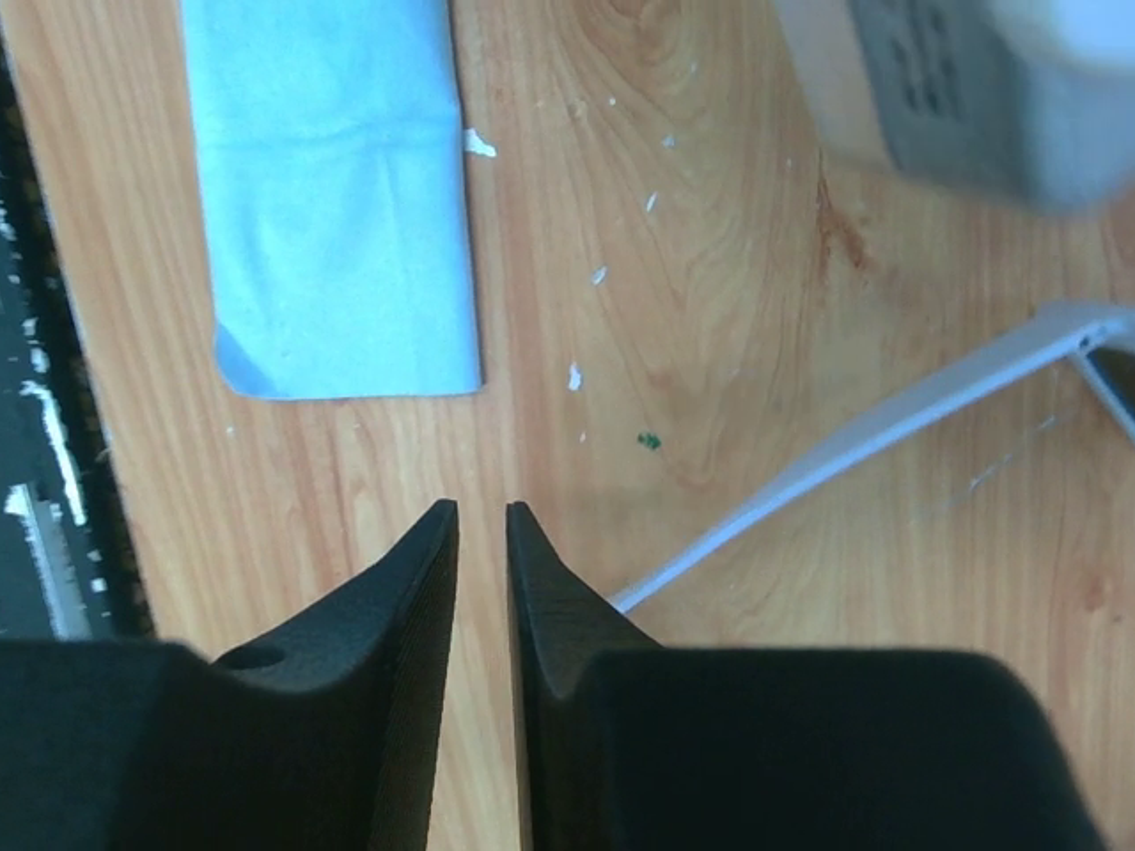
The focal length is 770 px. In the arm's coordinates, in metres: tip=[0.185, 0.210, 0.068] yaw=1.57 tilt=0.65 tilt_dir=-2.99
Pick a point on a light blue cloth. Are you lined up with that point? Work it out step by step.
Light blue cloth: pixel (320, 75)
Spot straight below the gripper: (512, 448)
Error right in the picture: about -0.047 m
Error up in the picture: about 0.094 m
Picture right, in the arm's axes = (cos(yaw), sin(yaw)) = (cos(1.57), sin(1.57)) = (0.001, 1.000)
Picture up, in the arm's axes = (-sin(yaw), cos(yaw)) = (-1.000, 0.001)
Move = error right * picture right + error up * picture up = -0.047 * (0.001, 1.000) + 0.094 * (-1.000, 0.001) = (-0.094, -0.047) m
New position = tip + move = (0.185, 0.210) + (-0.094, -0.047) = (0.091, 0.163) m
Length of the move = sqrt((-0.094)^2 + (-0.047)^2) = 0.105 m
Lined up (within 0.02 m)? 0.105 >= 0.02, so no
